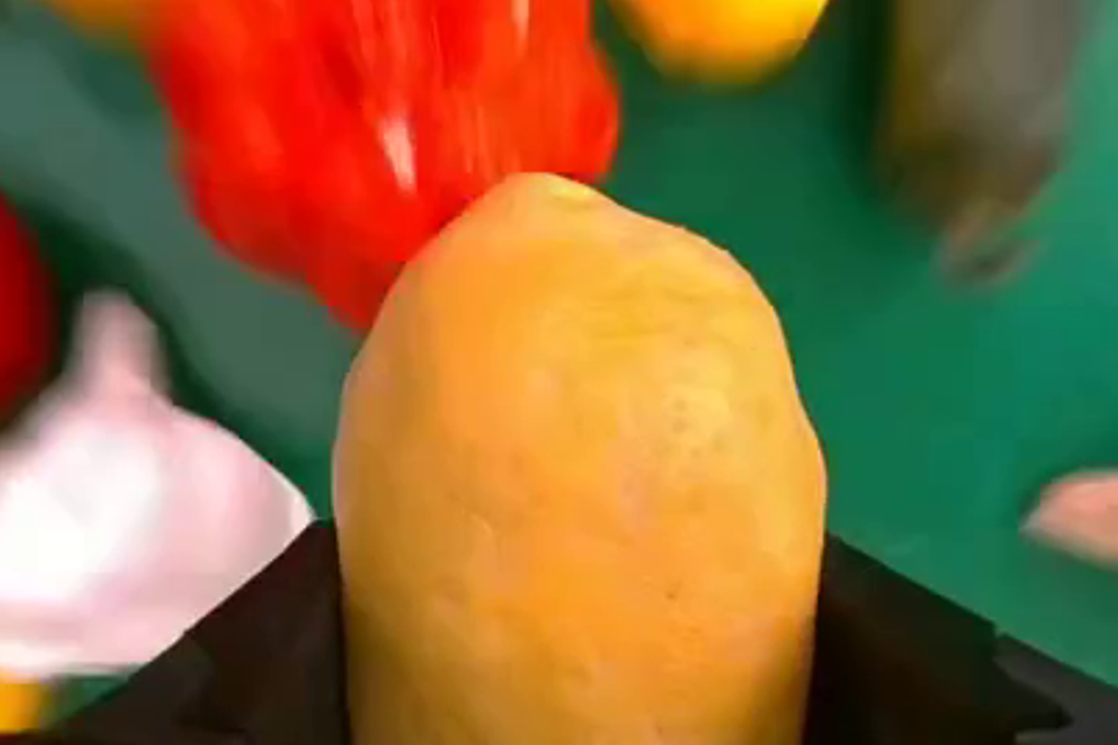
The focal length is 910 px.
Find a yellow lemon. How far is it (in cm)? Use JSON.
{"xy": [574, 518], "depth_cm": 7.6}
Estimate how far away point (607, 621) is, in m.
0.08
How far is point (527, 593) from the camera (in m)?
0.08
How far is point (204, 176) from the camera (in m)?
0.17
